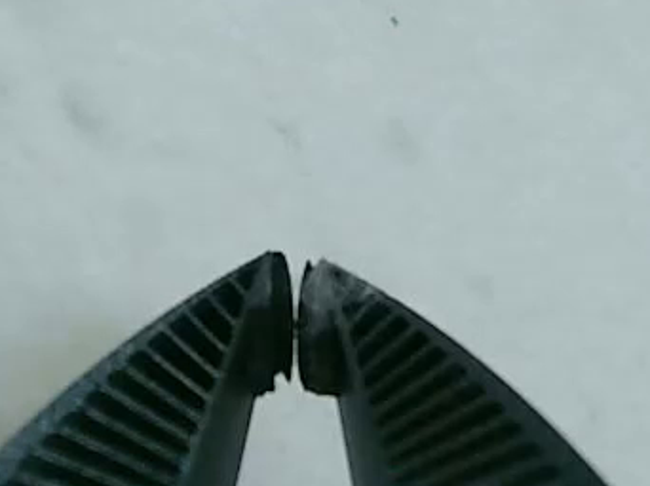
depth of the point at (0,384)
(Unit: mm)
About 162 millimetres.
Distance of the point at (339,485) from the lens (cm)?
About 17.2 centimetres.
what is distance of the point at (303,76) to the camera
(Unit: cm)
About 18.6 centimetres.
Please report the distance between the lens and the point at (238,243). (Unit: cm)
About 17.5 centimetres.
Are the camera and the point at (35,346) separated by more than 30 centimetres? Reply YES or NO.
NO.
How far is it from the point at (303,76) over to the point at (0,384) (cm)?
About 8.6 centimetres.
